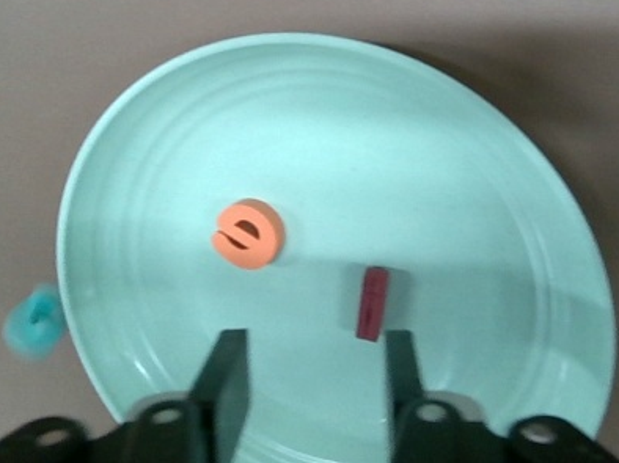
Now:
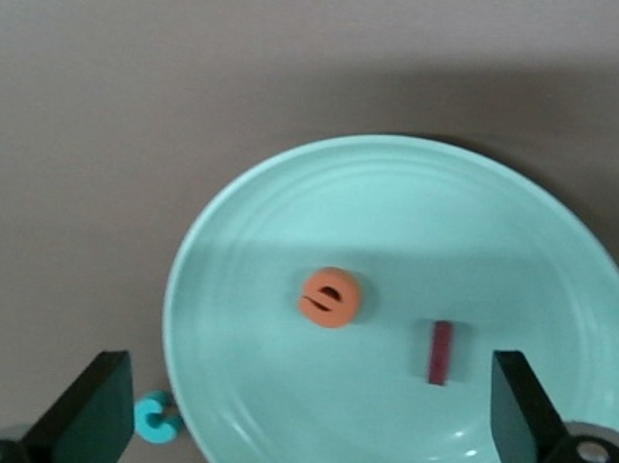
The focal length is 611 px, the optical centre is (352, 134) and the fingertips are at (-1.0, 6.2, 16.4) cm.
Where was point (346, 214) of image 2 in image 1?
[269, 137]
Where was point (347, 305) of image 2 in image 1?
[267, 244]
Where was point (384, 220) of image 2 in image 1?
[320, 151]
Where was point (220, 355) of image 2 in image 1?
[122, 288]
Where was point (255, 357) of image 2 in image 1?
[161, 294]
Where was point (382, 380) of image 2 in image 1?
[303, 330]
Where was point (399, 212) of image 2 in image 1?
[340, 143]
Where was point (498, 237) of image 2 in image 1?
[456, 186]
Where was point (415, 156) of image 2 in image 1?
[361, 68]
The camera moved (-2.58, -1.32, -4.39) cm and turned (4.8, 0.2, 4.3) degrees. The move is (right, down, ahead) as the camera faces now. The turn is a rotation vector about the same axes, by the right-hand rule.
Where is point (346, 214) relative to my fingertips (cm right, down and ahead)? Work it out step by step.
Match in image 1: (269, 137)
Lens distortion: small
Without the rotation = (269, 137) rotated by (-4.8, -0.2, -4.3) degrees = (269, 195)
Disparity in x = 269 − 346 = -77 px
Pixels from centre = 269 − 352 = -83 px
Depth = (focal length × move right − pixels from centre × move ahead) ÷ disparity = (611 × (-2.58) − (-83) × (-4.39)) ÷ (-77) = (-1576.38 − 364.37) ÷ (-77) = -1940.75 ÷ (-77) = 25.2 cm
Right of the camera = (x − centre x) × depth ÷ focal length = (346 − 352) × 25.2 ÷ 611 = -0.2 cm
Down from the camera = (y − centre y) × depth ÷ focal length = (214 − 134) × 25.2 ÷ 611 = 3.3 cm
From the fingertips = (right, down, depth) − fingertips = (-0.2, 3.3, 25.2) − (-1.0, 6.2, 16.4) = (0.8, -2.9, 8.8) cm
Is that point where the fingertips would close? no
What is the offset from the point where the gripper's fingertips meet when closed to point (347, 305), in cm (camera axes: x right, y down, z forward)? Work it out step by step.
Match in image 1: (267, 244)
Lens distortion: small
Without the rotation = (267, 244) rotated by (-4.8, -0.2, -4.3) degrees = (274, 304)
Disparity in x = 274 − 347 = -73 px
Pixels from centre = 274 − 352 = -78 px
Depth = (focal length × move right − pixels from centre × move ahead) ÷ disparity = (611 × (-2.58) − (-78) × (-4.39)) ÷ (-73) = (-1576.38 − 342.42) ÷ (-73) = -1918.8 ÷ (-73) = 26.3 cm
Right of the camera = (x − centre x) × depth ÷ focal length = (347 − 352) × 26.3 ÷ 611 = -0.2 cm
Down from the camera = (y − centre y) × depth ÷ focal length = (305 − 134) × 26.3 ÷ 611 = 7.4 cm
From the fingertips = (right, down, depth) − fingertips = (-0.2, 7.4, 26.3) − (-1.0, 6.2, 16.4) = (0.8, 1.2, 9.9) cm
Is that point where the fingertips would close? no
